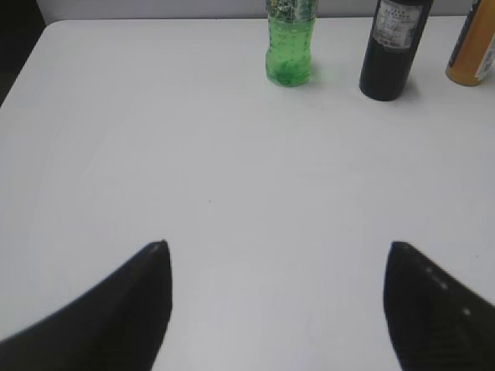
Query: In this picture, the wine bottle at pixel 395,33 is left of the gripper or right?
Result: It's right for the wine bottle at pixel 395,33.
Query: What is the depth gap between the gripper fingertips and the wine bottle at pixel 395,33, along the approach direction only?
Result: The wine bottle at pixel 395,33: 0.364 metres.
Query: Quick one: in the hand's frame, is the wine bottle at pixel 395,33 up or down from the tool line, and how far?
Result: Go 0.048 metres up.
